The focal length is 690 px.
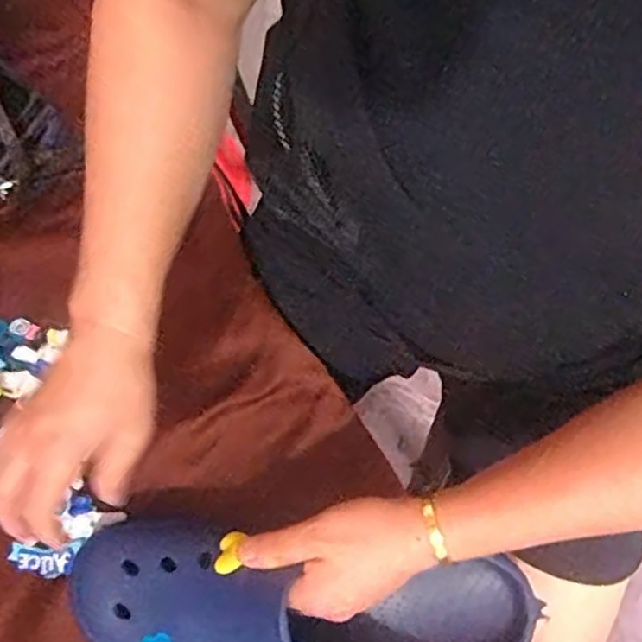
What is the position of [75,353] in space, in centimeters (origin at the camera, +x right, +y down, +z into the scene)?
(-14.3, 2.1, 41.7)

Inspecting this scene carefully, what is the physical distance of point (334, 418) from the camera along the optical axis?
20.87 inches

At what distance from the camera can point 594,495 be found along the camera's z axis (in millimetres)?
358

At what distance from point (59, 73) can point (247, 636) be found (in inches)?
19.34

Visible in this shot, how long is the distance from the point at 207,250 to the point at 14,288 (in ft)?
0.520

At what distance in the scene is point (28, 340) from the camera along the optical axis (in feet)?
1.825

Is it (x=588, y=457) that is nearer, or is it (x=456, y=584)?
(x=588, y=457)

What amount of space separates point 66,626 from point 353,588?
0.254 meters

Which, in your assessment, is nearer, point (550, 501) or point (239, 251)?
point (550, 501)

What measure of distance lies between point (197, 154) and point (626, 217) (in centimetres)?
25.3

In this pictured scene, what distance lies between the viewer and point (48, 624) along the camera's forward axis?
1.711 feet

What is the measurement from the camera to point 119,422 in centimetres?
41.3

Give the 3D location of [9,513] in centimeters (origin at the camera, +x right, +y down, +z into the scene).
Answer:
(-18.5, 11.7, 42.1)

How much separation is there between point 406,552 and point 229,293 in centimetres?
25.5

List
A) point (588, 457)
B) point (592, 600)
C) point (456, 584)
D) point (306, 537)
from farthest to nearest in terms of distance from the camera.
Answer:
point (592, 600), point (456, 584), point (306, 537), point (588, 457)

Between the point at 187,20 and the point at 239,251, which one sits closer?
the point at 187,20

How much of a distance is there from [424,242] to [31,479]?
0.277 metres

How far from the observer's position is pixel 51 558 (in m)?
0.512

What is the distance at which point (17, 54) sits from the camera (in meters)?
0.621

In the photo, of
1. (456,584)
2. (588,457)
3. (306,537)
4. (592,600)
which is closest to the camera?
(588,457)

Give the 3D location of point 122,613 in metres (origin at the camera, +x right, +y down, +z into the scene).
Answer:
(-0.130, 0.196, 0.456)

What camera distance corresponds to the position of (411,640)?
0.456 m

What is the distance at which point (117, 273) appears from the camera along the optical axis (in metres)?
0.421
